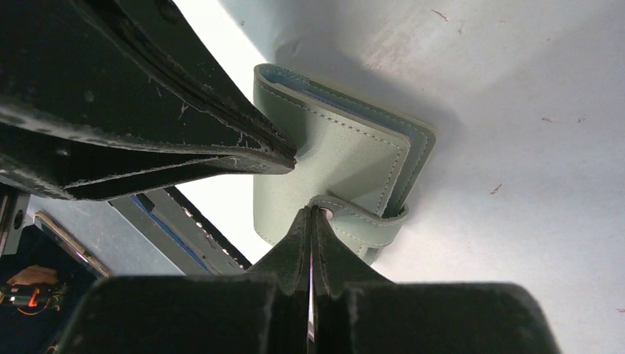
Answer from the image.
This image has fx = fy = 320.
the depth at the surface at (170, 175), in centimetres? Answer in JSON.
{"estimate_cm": 12.1}
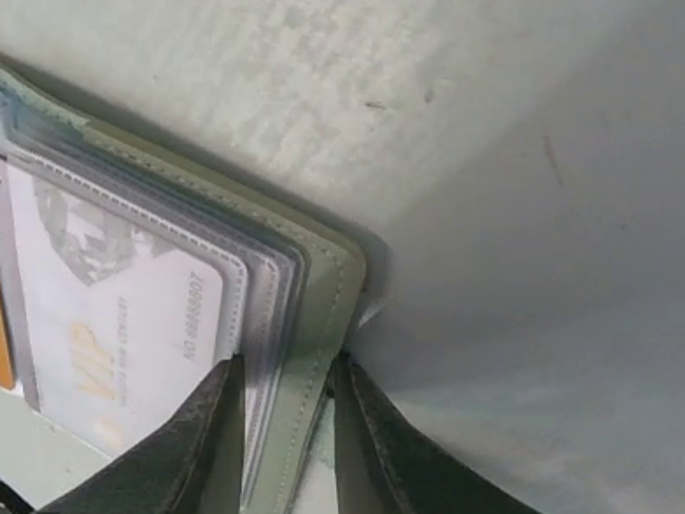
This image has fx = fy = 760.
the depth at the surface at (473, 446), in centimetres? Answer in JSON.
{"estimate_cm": 14.5}
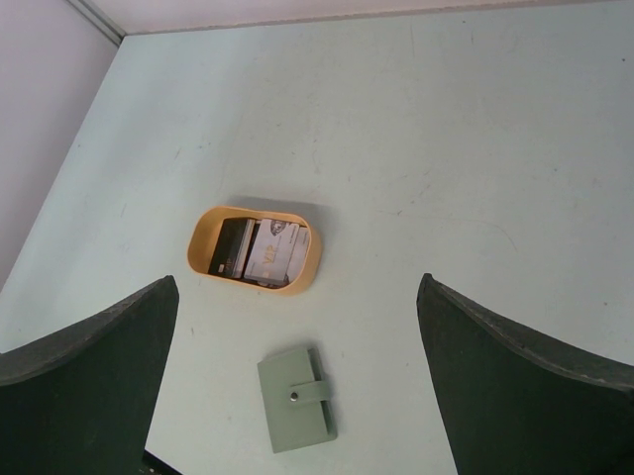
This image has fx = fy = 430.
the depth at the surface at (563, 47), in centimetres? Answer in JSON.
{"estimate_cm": 52.4}
